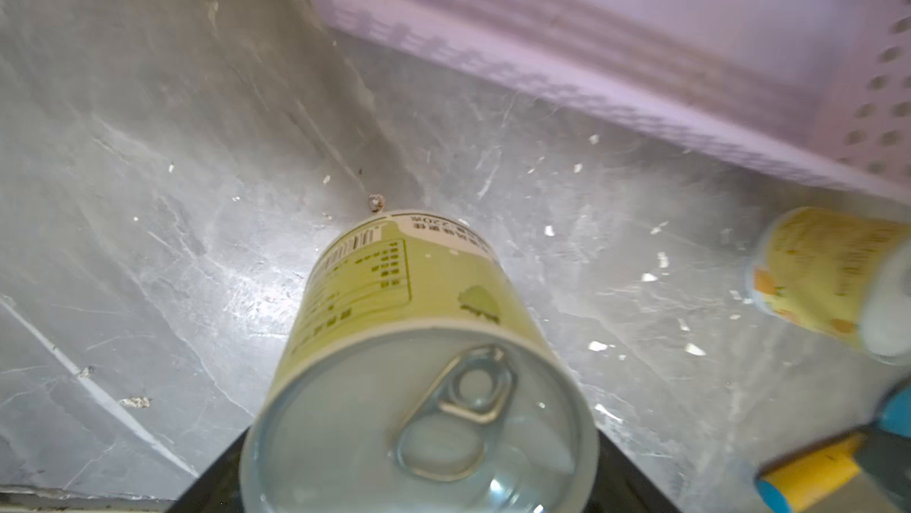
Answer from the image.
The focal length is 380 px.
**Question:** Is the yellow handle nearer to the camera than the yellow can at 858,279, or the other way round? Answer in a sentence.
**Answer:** Weighing the yellow can at 858,279 against the yellow handle for camera distance, the nearer is the yellow can.

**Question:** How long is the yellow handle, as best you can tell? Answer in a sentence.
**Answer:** A ruler laid along the yellow handle would read about 3.1 inches.

